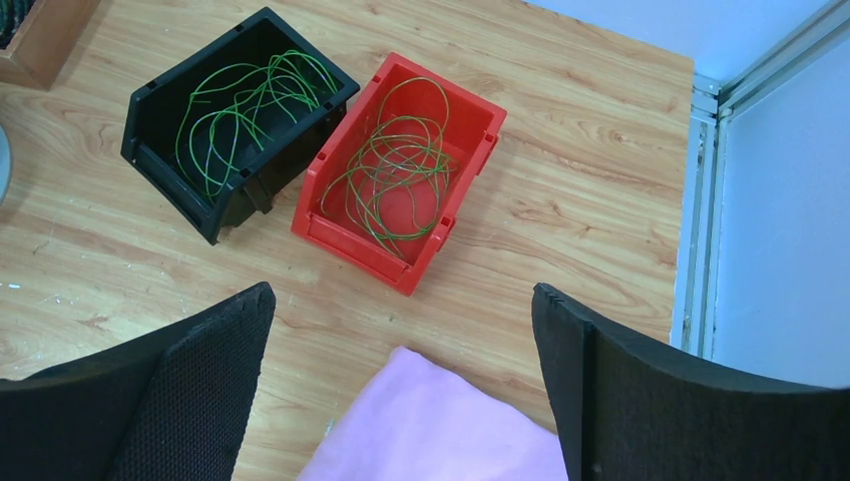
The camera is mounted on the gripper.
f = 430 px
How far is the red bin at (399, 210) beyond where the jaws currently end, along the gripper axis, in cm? 21.2 cm.
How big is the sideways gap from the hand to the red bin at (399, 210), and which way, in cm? It's 1.6 cm left.
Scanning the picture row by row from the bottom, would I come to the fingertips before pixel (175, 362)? No.
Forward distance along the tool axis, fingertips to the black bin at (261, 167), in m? About 0.179 m.
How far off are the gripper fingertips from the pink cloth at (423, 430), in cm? Close to 22.6 cm.
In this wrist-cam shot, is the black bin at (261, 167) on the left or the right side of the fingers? Confirmed: left.
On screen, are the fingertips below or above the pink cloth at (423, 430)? In the frame, the fingertips are above the pink cloth at (423, 430).
